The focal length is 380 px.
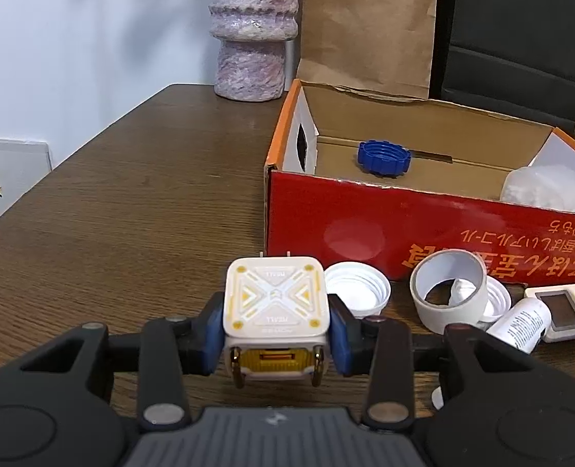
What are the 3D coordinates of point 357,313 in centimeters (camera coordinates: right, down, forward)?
(3.7, 4.3, 20.2)

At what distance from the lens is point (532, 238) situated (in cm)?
21.0

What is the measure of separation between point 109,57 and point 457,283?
69.7cm

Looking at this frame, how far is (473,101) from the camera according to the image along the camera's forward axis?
0.49 metres

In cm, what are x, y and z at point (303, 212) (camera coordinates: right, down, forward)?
(0.9, -1.2, 21.4)

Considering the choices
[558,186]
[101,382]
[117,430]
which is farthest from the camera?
[558,186]

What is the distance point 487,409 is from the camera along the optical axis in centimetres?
5.8

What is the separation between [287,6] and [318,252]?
398mm

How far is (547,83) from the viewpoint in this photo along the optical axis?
44.7 cm

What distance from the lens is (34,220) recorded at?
26.1 centimetres

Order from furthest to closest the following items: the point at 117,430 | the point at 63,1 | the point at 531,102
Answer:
the point at 63,1 > the point at 531,102 > the point at 117,430

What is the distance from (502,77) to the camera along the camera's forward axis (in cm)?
45.9

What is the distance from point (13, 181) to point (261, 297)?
97.8 centimetres

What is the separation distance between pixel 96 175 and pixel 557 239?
1.254 ft

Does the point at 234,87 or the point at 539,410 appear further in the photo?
the point at 234,87

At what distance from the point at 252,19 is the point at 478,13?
1.034 ft

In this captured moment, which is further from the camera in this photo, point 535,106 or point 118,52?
point 118,52

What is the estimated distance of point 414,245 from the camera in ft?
0.72

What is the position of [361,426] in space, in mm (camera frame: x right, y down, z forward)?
(13, 34, 61)

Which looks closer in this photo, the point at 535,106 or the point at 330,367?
the point at 330,367

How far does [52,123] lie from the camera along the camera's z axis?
709 millimetres

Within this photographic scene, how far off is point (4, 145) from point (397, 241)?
0.95m

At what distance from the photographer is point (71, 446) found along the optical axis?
4.7 centimetres
